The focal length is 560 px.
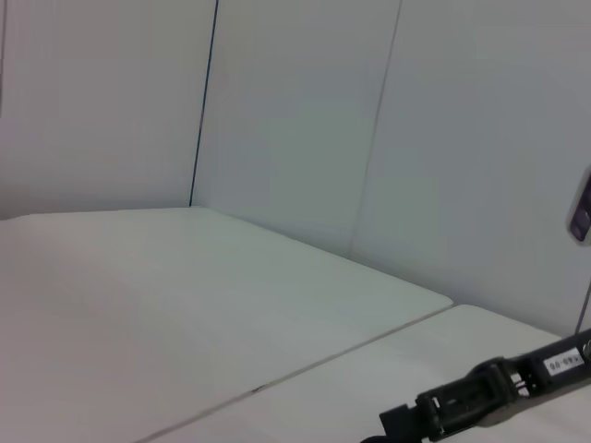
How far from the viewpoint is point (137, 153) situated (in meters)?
1.065

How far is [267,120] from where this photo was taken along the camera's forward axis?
1.074 metres

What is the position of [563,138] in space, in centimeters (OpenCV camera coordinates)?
(38.3, -12.0, 79.4)

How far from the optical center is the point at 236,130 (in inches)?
43.99

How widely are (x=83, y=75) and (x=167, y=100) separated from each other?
0.174 m

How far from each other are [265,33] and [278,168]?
25.2cm

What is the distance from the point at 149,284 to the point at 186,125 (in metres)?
0.517

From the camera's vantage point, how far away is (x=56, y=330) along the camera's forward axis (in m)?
0.543

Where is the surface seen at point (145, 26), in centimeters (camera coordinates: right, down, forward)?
(-25.6, -35.5, 101.2)

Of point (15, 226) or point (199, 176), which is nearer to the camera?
point (15, 226)

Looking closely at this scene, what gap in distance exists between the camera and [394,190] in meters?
0.943

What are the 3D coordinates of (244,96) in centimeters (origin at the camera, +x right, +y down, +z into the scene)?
(-8.8, -25.1, 109.9)

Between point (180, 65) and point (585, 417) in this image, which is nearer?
point (585, 417)

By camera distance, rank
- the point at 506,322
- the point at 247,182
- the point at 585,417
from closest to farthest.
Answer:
the point at 585,417 → the point at 506,322 → the point at 247,182

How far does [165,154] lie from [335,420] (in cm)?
75.7

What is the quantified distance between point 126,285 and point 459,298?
51.4cm

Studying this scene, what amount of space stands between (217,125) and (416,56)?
1.406 ft

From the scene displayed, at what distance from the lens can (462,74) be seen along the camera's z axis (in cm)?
86.4

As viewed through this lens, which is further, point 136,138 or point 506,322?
point 136,138

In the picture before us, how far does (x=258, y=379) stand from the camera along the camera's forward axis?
0.521m

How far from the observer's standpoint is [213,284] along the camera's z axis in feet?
2.424

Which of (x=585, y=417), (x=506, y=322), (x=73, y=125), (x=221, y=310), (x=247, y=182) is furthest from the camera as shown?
(x=247, y=182)

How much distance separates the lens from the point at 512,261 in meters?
0.849
